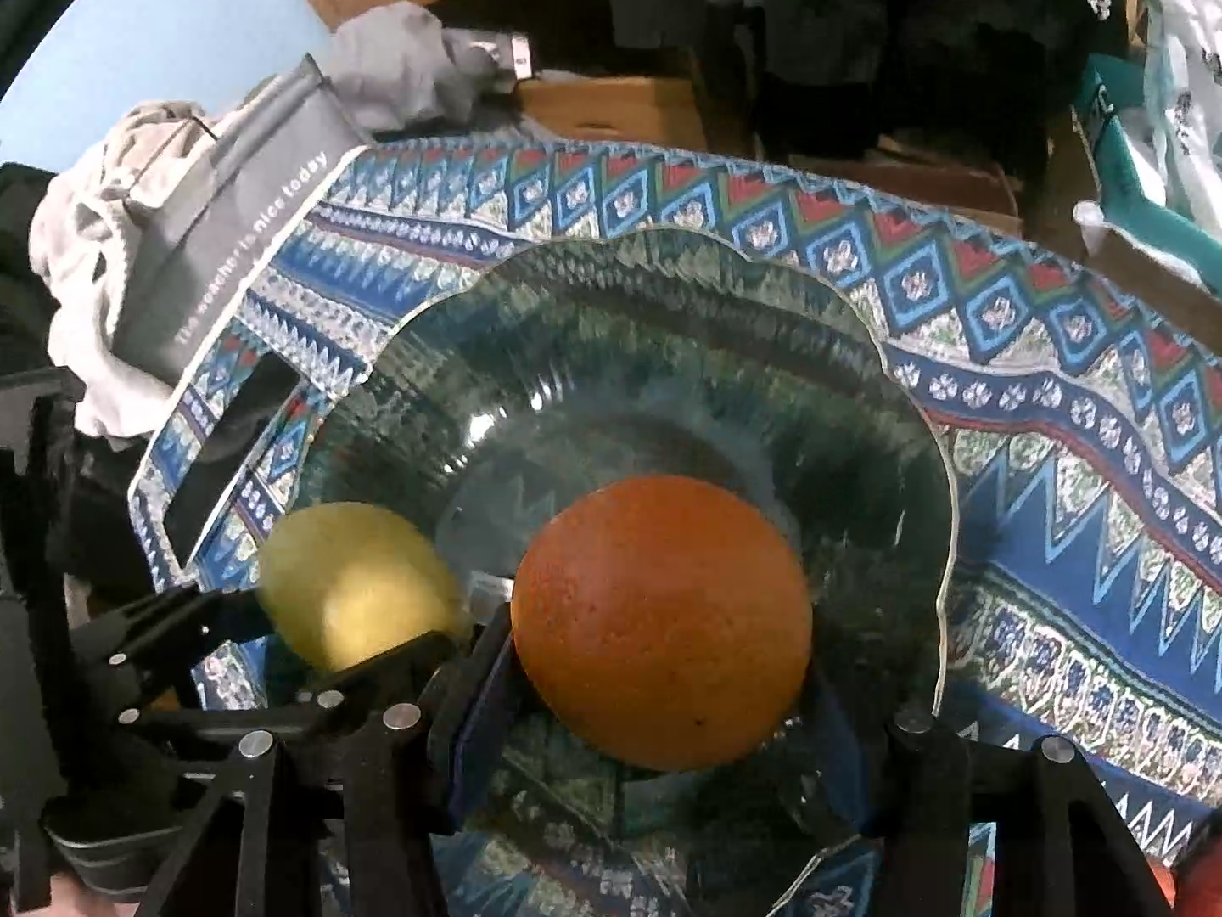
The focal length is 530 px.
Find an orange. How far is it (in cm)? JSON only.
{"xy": [662, 604], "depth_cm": 8.7}
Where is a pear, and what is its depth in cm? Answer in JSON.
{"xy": [350, 582], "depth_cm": 13.5}
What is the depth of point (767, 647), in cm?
8.9
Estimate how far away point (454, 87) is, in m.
0.52
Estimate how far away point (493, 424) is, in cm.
21.1
